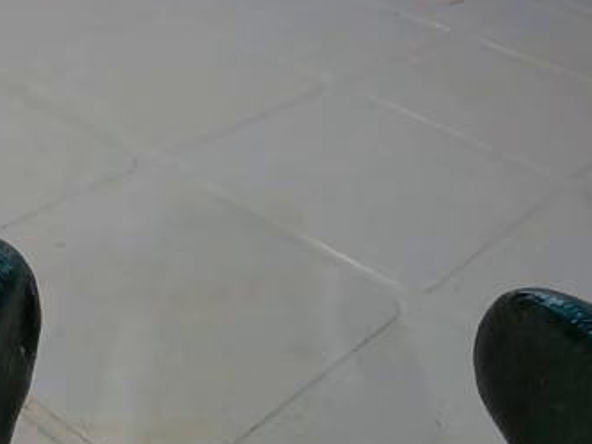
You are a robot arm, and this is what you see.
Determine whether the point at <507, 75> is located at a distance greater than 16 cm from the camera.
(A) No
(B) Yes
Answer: B
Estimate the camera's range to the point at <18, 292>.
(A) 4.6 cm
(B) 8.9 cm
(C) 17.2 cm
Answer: B
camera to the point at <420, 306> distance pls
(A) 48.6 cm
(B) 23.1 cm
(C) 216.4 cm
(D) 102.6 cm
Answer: B
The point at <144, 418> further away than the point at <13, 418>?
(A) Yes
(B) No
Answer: A
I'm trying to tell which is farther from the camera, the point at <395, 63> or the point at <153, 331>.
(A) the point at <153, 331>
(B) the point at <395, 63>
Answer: B
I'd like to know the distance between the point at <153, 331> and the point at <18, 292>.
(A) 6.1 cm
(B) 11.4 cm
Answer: B
